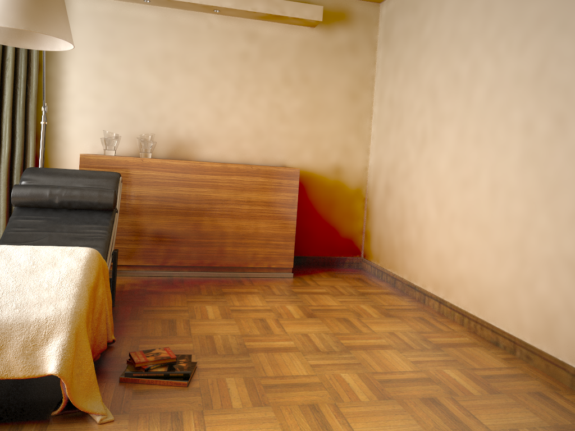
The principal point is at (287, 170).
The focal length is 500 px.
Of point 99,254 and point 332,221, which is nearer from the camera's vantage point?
point 99,254

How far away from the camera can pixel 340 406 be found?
1.94 metres

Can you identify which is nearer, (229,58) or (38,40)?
(38,40)

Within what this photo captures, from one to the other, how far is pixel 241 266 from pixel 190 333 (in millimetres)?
1320

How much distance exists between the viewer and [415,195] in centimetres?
376

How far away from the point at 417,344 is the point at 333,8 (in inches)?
120

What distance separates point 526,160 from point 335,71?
2.24 meters

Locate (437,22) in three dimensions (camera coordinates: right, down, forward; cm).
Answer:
(109, -108, 362)

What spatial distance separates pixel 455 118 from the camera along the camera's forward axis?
3.31 meters

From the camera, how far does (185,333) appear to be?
2.62m

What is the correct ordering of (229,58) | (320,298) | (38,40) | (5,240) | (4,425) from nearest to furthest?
(4,425) < (38,40) < (5,240) < (320,298) < (229,58)

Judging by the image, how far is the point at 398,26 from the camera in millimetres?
4232

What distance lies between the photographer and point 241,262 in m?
3.94

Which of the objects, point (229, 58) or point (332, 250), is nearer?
point (229, 58)

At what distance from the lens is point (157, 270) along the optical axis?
3.81 metres

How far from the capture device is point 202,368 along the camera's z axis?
7.22ft

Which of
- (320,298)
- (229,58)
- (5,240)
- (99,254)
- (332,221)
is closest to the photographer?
(99,254)

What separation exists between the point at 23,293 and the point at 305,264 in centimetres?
300

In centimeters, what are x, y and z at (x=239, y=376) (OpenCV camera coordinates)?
(-21, 89, 215)

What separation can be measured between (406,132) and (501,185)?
49.1 inches

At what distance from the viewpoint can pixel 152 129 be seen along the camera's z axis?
4.16m

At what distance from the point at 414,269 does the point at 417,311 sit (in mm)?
446

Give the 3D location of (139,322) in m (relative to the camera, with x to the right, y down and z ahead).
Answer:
(-0.82, 0.84, 2.74)
